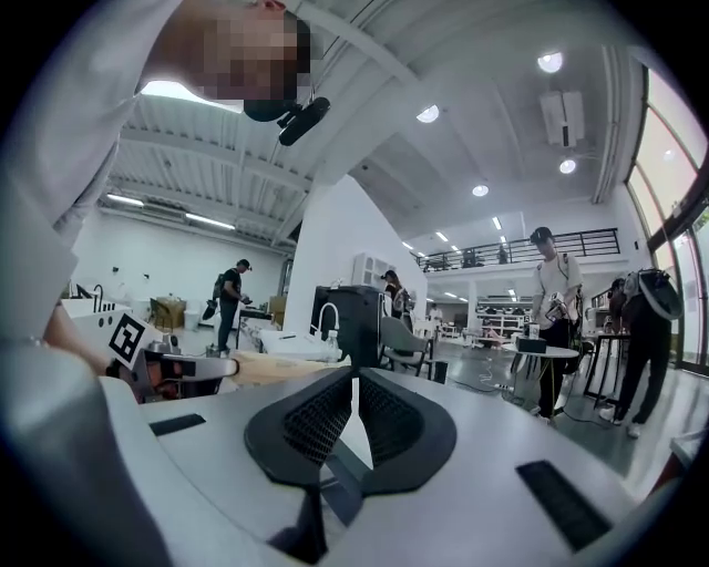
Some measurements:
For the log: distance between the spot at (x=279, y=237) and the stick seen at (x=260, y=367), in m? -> They're about 4.117 m apart.
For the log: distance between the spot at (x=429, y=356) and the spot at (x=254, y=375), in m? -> They're about 1.463 m apart.
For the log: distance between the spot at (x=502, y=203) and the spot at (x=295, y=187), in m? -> They're about 6.175 m apart.
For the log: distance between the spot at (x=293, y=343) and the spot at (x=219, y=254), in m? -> They're about 4.242 m apart.
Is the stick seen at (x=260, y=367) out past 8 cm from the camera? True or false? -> true
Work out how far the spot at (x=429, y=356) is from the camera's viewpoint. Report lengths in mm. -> It's roughly 1330 mm from the lens.
